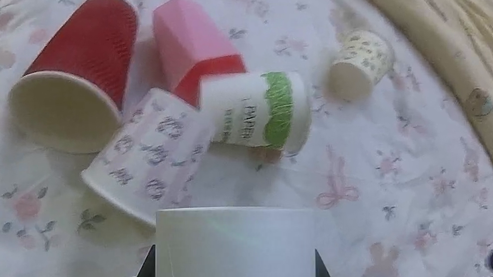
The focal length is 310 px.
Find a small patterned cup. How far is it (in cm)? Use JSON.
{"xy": [362, 62], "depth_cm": 29.5}
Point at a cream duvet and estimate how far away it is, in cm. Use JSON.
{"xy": [456, 7], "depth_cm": 45.5}
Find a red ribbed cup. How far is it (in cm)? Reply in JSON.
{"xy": [77, 67], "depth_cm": 16.4}
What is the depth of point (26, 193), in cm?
19.4
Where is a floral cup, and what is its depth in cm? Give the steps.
Pixel: (147, 162)
Opposite edges: (116, 208), (196, 109)
Size in pixels = √((196 − 116)² + (208 − 109)²) = 127 px
Real size ≈ 7.4 cm
Distance from the camera = focal length × real size / size in pixels = 310 × 7.4 / 127 = 18.1 cm
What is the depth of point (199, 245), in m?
0.08
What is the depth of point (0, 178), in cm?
18.3
